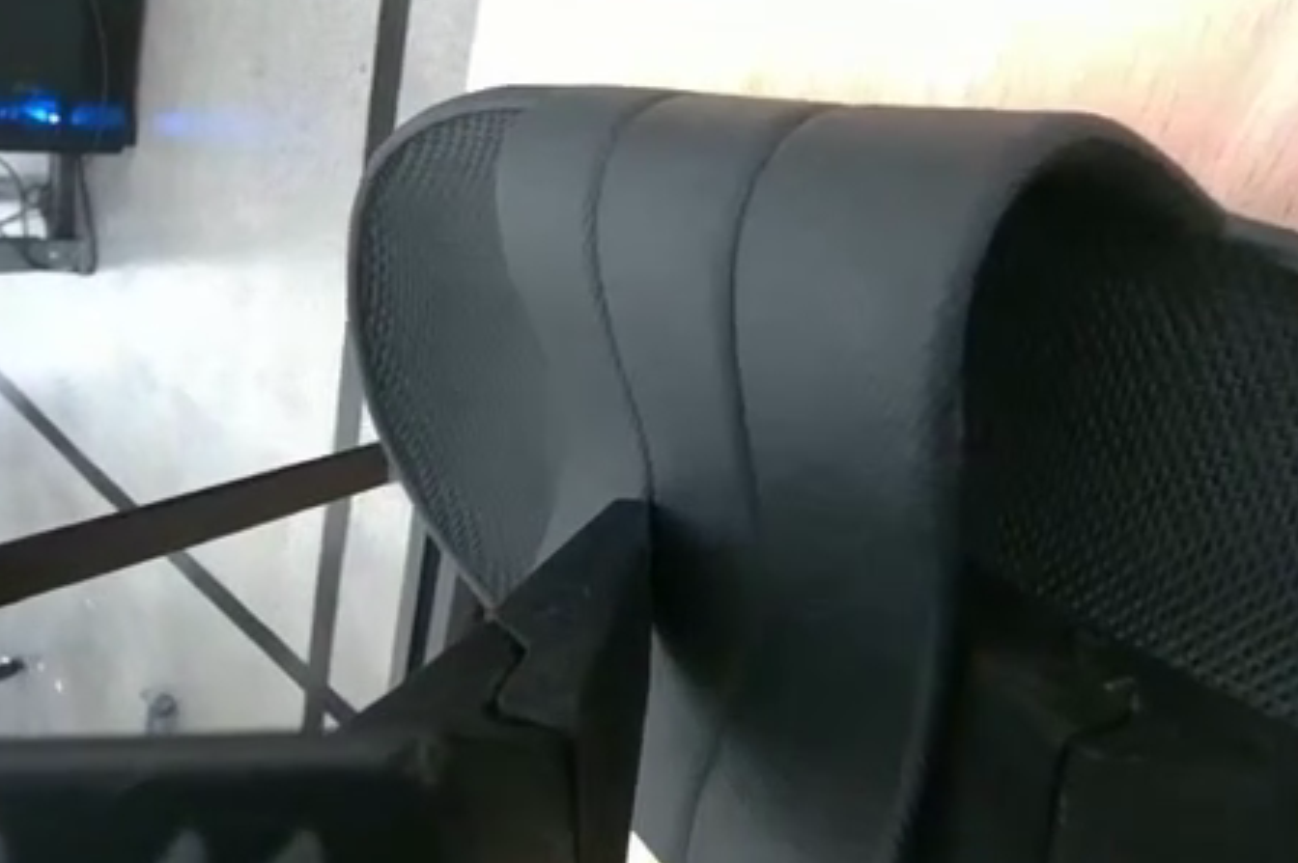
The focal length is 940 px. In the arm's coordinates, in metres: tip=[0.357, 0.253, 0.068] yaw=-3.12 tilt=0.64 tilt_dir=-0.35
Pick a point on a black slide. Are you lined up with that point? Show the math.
Black slide: at (844, 409)
Where the gripper would land, going straight down: (763, 551)
Offset right in the picture ≈ 0.019 m
Offset up in the picture ≈ 0.021 m
Picture right, in the arm's axes = (cos(yaw), sin(yaw)) = (cos(-3.12), sin(-3.12)) = (-1.000, -0.022)
Picture up, in the arm's axes = (-sin(yaw), cos(yaw)) = (0.022, -1.000)
Move = offset right × picture right + offset up × picture up = 0.019 × (-1.000, -0.022) + 0.021 × (0.022, -1.000) = (-0.019, -0.021) m
New position = tip + move = (0.357, 0.253) + (-0.019, -0.021) = (0.338, 0.232) m
Distance to move = √((-0.019)² + (-0.021)²) = 0.028 m
Lined up (within 0.02 m)? 0.028 ≥ 0.02, so no
